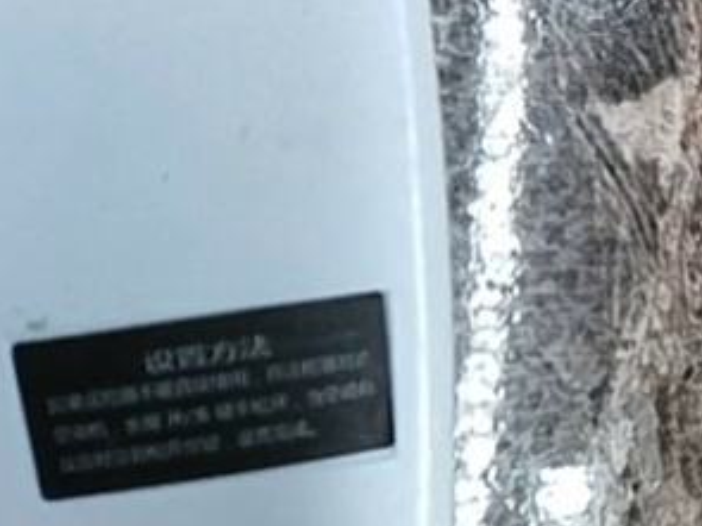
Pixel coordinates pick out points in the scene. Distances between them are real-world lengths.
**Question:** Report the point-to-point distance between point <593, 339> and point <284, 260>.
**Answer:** approx. 5.2cm

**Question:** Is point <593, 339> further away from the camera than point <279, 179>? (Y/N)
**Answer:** Y

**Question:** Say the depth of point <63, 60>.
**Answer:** approx. 7.0cm

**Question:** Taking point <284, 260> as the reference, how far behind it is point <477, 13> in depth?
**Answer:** approx. 2.1cm

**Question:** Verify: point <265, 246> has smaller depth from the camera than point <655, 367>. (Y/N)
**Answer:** Y

